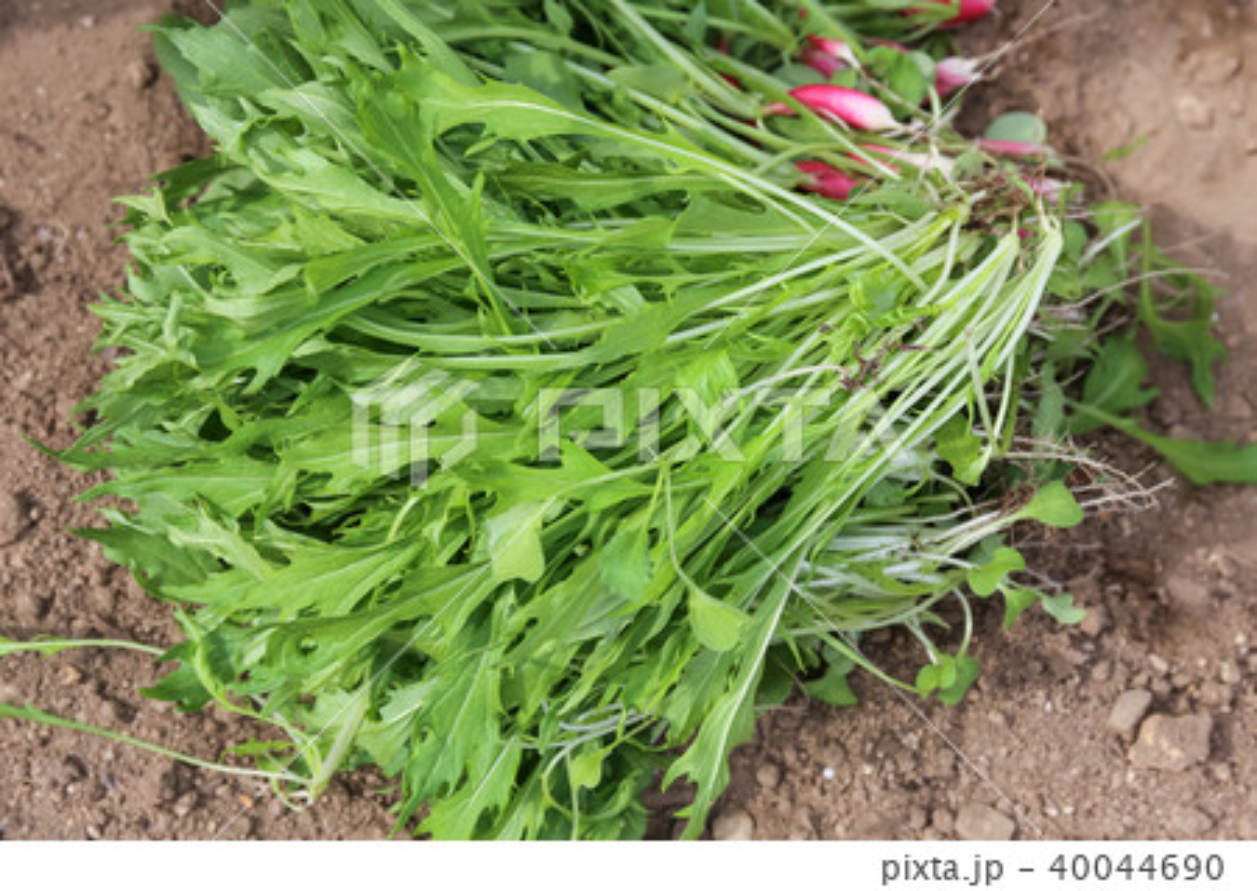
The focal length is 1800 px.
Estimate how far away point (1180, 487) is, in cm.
63.2
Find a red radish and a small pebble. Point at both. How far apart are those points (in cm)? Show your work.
Red radish: pixel (842, 107), depth ≈ 60.1 cm
Small pebble: pixel (1171, 741), depth ≈ 59.5 cm
Difference in the image plane ≈ 23.7 cm
Depth difference = 60.1 − 59.5 = 0.6 cm
Distance = √(difference in the image plane² + depth difference²) = √(23.7² + 0.6²) = 23.7 cm
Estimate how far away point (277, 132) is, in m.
0.541
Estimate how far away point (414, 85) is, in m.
0.510
